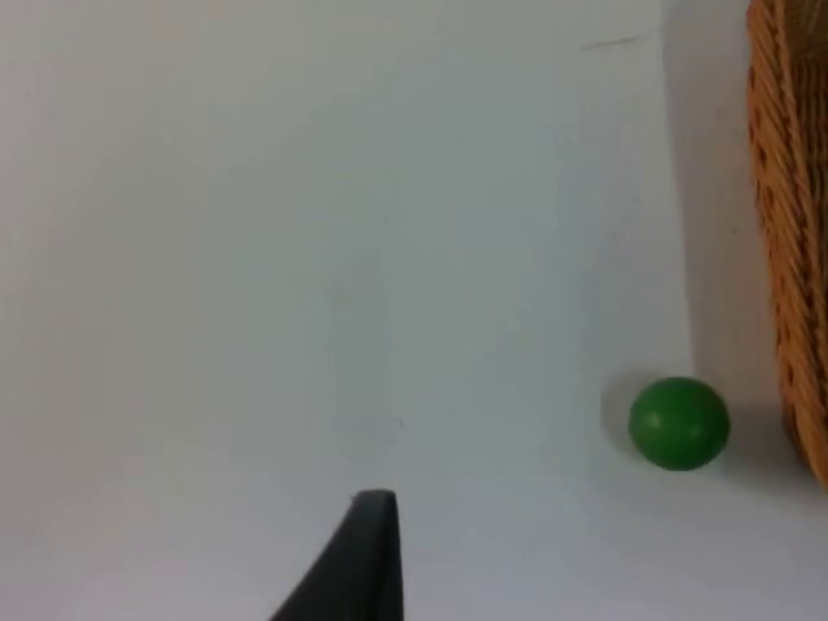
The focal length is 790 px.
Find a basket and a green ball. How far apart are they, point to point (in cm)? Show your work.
Basket: at (783, 206), depth ≈ 38.9 cm
Green ball: at (679, 421), depth ≈ 35.5 cm
Difference in the image plane ≈ 11.7 cm
Depth difference = 38.9 - 35.5 = 3.4 cm
Total distance = sqrt(difference in the image plane^2 + depth difference^2) = sqrt(11.7^2 + 3.4^2) = 12.2 cm
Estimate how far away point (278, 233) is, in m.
0.41
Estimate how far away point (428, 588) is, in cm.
35.7
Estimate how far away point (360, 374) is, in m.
0.39
